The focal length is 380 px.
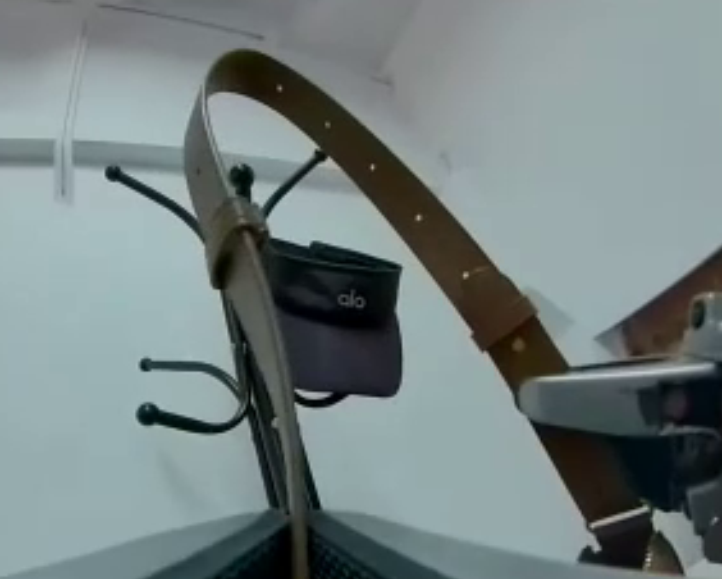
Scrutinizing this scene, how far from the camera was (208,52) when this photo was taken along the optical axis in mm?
1456

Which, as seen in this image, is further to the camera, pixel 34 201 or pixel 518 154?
pixel 518 154

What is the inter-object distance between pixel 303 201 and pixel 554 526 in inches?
46.53

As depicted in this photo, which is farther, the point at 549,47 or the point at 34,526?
the point at 549,47

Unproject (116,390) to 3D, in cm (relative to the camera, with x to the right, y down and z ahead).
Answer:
(-42.1, 17.3, 57.1)

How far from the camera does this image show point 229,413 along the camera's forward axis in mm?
656

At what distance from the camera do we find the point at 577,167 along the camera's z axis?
1348 millimetres

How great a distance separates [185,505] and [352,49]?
2.343m

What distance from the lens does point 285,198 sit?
1.173 metres

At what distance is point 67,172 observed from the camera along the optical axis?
76.4 cm

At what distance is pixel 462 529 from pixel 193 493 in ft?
1.877

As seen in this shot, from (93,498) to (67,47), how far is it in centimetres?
150.4

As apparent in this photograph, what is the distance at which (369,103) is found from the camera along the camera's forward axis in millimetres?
1886

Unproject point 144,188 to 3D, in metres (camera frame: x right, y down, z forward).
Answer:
(-0.278, -0.139, 0.452)

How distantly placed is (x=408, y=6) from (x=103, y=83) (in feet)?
5.803

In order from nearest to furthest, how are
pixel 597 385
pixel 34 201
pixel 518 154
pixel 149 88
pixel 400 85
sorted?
pixel 597 385
pixel 34 201
pixel 149 88
pixel 518 154
pixel 400 85

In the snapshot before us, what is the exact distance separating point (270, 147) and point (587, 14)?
136.3 centimetres

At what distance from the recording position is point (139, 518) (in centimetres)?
46.8

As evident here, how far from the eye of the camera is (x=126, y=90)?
104.4cm

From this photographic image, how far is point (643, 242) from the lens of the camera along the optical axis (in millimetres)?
1163

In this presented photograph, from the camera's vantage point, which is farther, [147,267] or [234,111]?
[234,111]

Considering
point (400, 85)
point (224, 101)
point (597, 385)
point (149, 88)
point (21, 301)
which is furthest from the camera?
point (400, 85)

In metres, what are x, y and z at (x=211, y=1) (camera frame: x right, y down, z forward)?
(-0.680, -1.451, 1.604)
